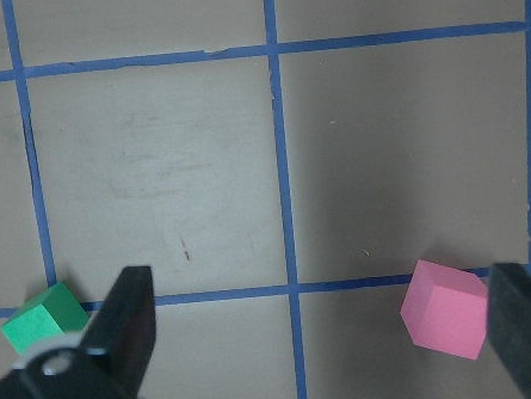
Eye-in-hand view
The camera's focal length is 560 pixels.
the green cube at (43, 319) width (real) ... 42 mm
